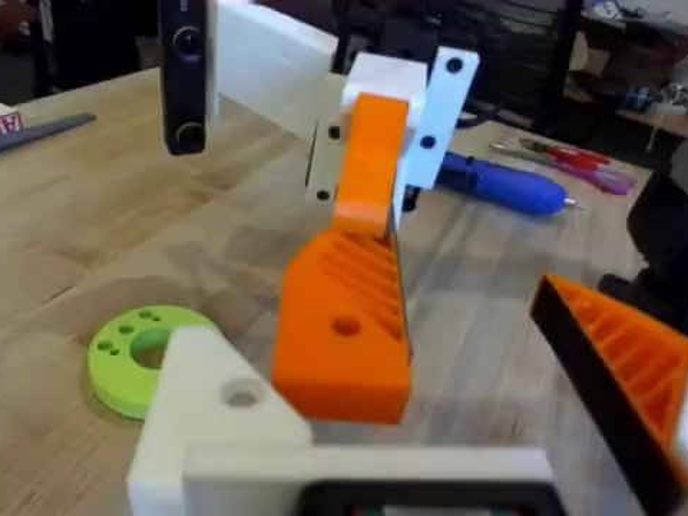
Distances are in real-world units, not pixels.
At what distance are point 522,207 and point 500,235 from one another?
0.244 ft

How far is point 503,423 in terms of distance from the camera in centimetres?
37.5

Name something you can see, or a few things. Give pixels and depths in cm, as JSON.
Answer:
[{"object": "blue pen-shaped powered screwdriver", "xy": [503, 181], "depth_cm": 64.4}]

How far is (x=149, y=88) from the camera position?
0.76 meters

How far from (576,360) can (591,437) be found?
271 mm

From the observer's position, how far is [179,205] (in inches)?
20.26

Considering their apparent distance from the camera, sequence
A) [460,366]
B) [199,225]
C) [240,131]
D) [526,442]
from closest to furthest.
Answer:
[526,442], [460,366], [199,225], [240,131]

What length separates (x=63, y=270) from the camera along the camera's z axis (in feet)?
1.33

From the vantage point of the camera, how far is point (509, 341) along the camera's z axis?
450 mm

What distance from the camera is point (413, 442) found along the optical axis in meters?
0.34

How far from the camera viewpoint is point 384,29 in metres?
0.24

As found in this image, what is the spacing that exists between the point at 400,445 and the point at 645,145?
1.83 m

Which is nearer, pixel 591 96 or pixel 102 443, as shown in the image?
pixel 102 443

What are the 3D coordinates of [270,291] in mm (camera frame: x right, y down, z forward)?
(-63, 28, 436)

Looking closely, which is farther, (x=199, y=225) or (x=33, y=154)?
(x=33, y=154)

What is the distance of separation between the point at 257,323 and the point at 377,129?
9.69 inches

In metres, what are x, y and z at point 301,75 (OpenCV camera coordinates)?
(-0.023, -0.100, 0.286)

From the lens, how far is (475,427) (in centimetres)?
36.6
